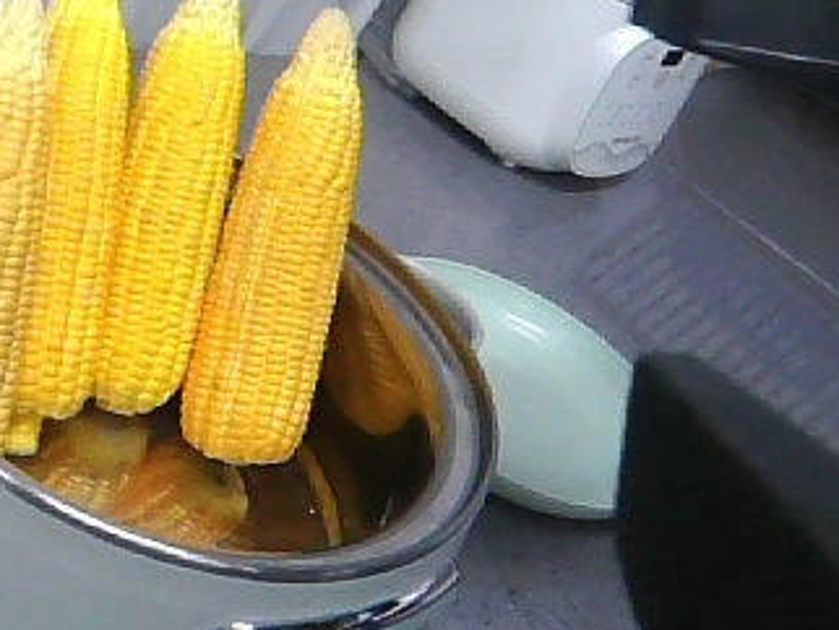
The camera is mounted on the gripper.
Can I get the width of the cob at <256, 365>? 4.7cm
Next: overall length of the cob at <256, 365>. 18.1cm
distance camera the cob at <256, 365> 49.4cm
